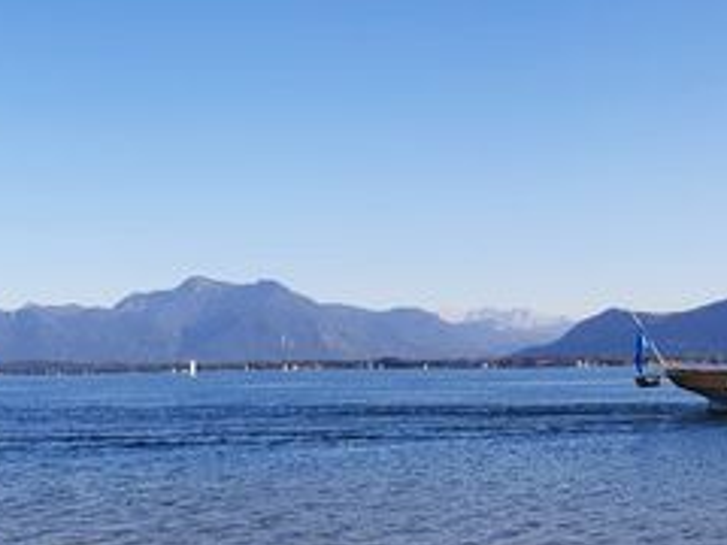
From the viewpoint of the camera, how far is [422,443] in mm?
78535

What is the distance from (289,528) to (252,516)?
337cm

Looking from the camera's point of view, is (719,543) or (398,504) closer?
(719,543)

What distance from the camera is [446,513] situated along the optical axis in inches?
1720

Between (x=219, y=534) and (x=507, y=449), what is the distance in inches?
1344

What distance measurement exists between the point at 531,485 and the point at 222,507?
34.8 feet

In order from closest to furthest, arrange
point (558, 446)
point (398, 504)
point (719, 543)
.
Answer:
point (719, 543), point (398, 504), point (558, 446)

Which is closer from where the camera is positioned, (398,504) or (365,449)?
(398,504)

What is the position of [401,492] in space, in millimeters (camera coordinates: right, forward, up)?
(1176, 50905, -6515)

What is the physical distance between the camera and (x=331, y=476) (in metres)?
57.8

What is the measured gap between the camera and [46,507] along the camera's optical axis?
157 ft

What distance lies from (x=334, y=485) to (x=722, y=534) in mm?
17949

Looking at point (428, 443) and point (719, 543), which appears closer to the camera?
point (719, 543)

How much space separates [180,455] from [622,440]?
20265 millimetres

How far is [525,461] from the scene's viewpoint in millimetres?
64388

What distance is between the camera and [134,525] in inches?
1660

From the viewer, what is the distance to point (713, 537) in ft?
123

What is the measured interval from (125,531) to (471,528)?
803 cm

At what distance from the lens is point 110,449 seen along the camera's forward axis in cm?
7786

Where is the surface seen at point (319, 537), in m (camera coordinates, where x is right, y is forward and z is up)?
(-0.93, 38.63, -5.93)

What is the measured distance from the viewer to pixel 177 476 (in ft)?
194

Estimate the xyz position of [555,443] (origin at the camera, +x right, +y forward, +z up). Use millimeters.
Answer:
(8729, 76897, -7767)

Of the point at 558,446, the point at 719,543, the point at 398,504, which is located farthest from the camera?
the point at 558,446
